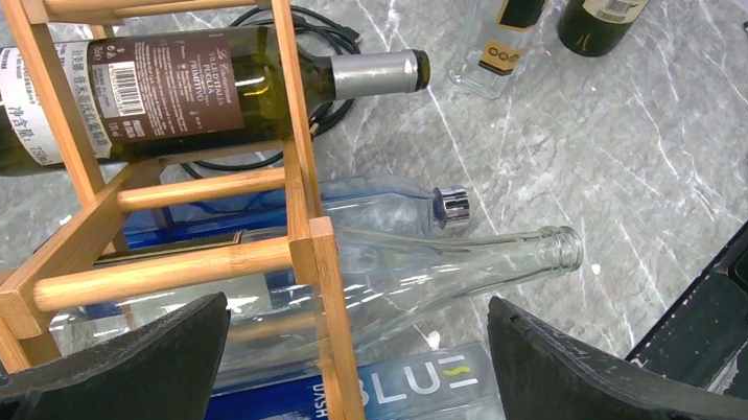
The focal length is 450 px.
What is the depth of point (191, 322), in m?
0.120
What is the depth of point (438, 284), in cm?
25.9
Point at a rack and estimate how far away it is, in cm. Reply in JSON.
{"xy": [17, 300], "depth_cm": 15.5}
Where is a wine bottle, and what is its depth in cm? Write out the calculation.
Location: (595, 21)
Endpoints: (558, 28), (629, 28)
Apparent span = 629 - 558 = 71 px
Actual span ~ 7.4 cm
Depth = focal length * actual span / apparent span = 450 * 7.4 / 71 = 46.9 cm
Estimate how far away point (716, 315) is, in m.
0.426
